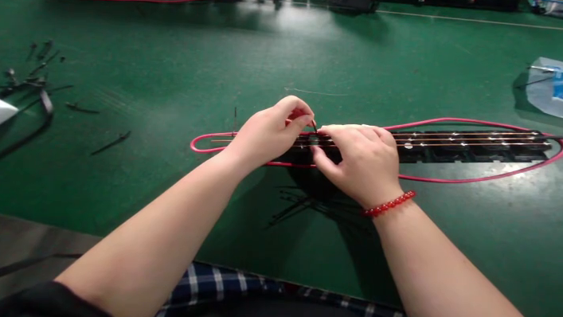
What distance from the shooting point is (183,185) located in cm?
28.6

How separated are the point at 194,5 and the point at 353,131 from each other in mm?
524

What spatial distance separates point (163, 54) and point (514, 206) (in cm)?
64.1

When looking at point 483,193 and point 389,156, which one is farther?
point 483,193

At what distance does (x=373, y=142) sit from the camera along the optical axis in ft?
0.988

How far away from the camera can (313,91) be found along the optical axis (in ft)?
1.315

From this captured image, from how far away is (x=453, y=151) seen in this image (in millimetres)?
333

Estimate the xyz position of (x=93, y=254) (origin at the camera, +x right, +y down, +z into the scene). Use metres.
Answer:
(-0.163, 0.105, 0.276)

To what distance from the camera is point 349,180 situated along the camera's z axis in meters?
0.300

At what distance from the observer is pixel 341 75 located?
402mm

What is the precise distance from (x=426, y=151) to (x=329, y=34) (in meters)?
0.334

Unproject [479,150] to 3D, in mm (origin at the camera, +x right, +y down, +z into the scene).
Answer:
(267, -14, 330)

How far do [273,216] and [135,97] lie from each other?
35.0cm

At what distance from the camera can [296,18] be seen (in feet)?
1.484

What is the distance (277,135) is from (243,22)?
378 millimetres

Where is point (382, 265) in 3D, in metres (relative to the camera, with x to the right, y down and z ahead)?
(0.119, 0.158, 0.336)

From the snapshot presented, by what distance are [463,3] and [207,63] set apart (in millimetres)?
537

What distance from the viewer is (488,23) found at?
396 millimetres

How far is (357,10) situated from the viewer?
0.430 metres
